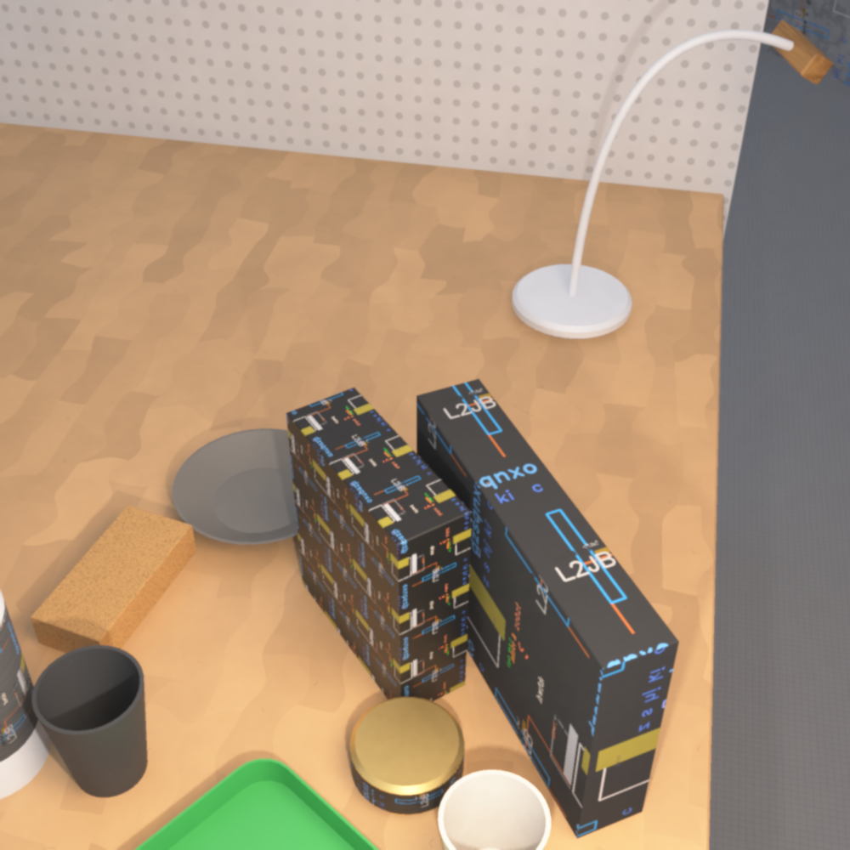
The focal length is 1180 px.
Give the 3D distance separating the plate @ (239, 488) and the can @ (406, 755).
Answer:
The distance of the plate @ (239, 488) from the can @ (406, 755) is about 35.8 centimeters.
Identify the one closer to the camera: the box @ (551, 614) or the surface at (161, 527).
Answer:
In the comparison between the box @ (551, 614) and the surface at (161, 527), the closer to the camera is the box @ (551, 614).
Need the farther of the can @ (406, 755) and the plate @ (239, 488) from the camera.
Answer:
Of the can @ (406, 755) and the plate @ (239, 488), the camera is farther from the plate.
In this picture, how far from the camera is the surface at (126, 436)?
Answer:
The camera's distance to the surface at (126, 436) comes out to 118.8 centimeters.
Work out how far the surface at (215, 809) is from the camera's viewpoint.
Answer:
The surface at (215, 809) sits 86.1 centimeters from the camera.
What's the distance to the surface at (317, 835) from the camera position?
Answer:
The surface at (317, 835) lies at roughly 84.7 centimeters from the camera.
In this picture, how far from the camera is the surface at (775, 739)?
Answer:
The surface at (775, 739) appears at a camera distance of 167.8 centimeters.
